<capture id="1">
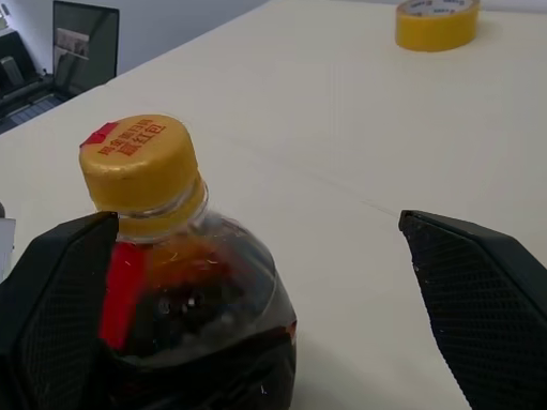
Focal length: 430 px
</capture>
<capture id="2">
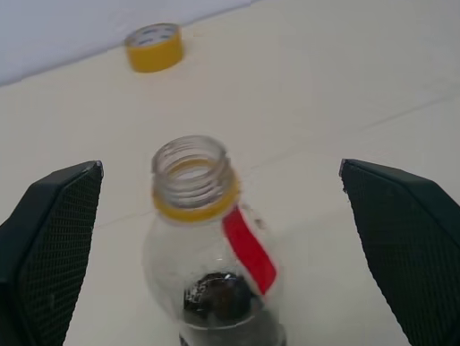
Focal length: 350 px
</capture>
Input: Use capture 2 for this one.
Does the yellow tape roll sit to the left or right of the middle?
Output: Left
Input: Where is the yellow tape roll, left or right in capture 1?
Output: Right
